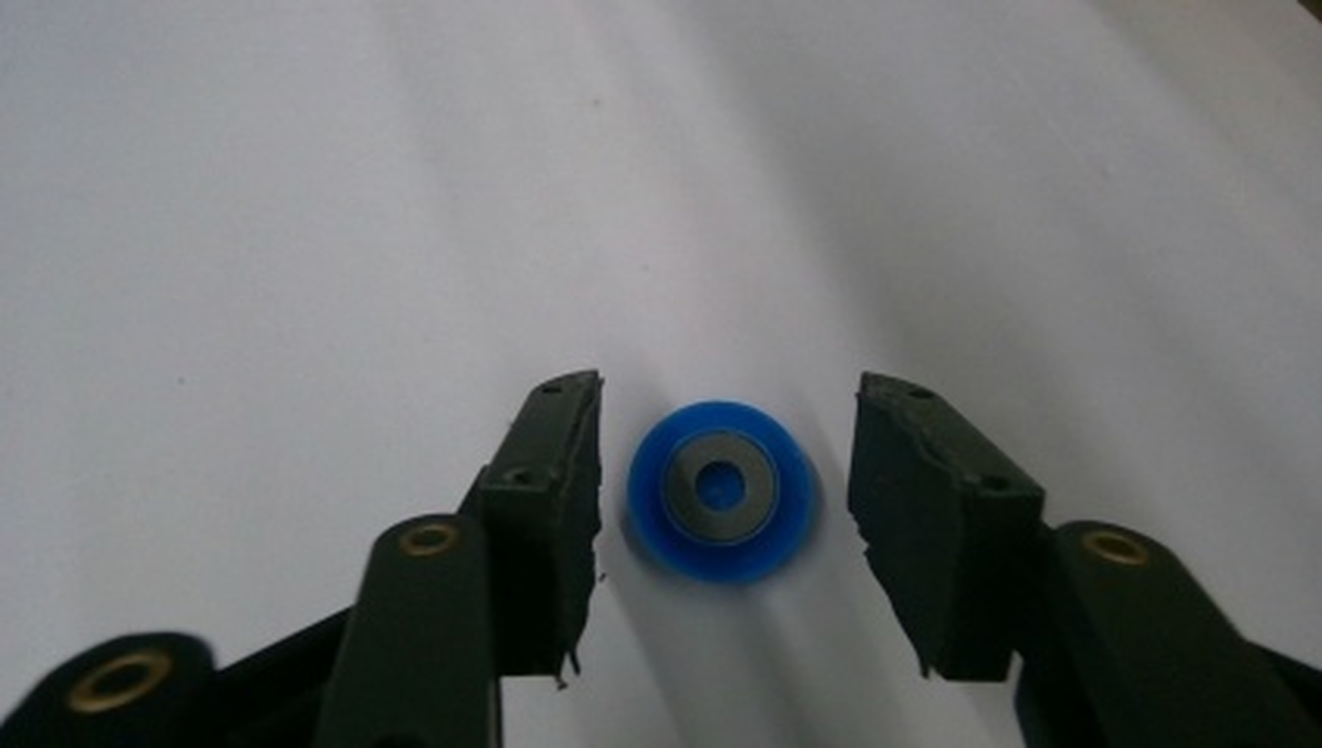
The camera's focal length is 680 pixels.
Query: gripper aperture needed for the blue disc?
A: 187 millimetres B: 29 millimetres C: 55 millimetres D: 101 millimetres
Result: B
